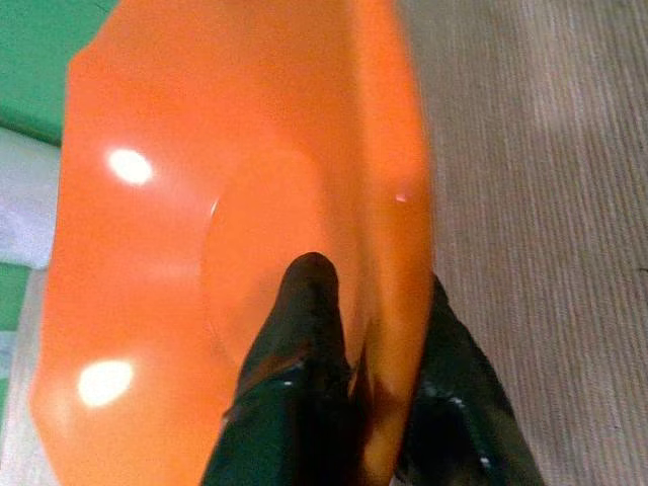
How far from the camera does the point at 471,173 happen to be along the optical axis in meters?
0.12

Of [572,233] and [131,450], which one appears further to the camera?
[131,450]

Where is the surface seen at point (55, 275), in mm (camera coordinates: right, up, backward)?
(-120, -16, -180)

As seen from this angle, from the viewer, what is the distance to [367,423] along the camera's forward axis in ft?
0.20

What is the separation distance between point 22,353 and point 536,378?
1.332 ft

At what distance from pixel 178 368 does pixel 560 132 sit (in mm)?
165

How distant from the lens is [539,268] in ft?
0.33

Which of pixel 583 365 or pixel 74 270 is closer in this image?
pixel 583 365

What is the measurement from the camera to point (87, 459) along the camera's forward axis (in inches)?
6.60

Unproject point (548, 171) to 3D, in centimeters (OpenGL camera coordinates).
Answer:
(5.7, 1.7, -10.5)

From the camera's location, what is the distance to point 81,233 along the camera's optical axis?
0.591 feet

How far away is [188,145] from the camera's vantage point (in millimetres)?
174

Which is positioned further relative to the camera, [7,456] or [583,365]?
[7,456]

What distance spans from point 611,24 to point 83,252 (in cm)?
20.4

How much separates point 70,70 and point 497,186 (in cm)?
17.7

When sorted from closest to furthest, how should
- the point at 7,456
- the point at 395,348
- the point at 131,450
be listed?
the point at 395,348, the point at 131,450, the point at 7,456

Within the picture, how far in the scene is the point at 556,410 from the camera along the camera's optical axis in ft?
0.30

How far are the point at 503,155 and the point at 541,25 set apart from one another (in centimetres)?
3.7

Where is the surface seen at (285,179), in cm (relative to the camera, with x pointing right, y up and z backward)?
(-1.5, 2.1, -14.6)

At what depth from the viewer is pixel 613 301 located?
91 millimetres

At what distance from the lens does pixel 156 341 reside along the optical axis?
180 mm

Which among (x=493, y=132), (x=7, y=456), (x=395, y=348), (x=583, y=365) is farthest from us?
(x=7, y=456)

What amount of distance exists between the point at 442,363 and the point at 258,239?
0.11 metres
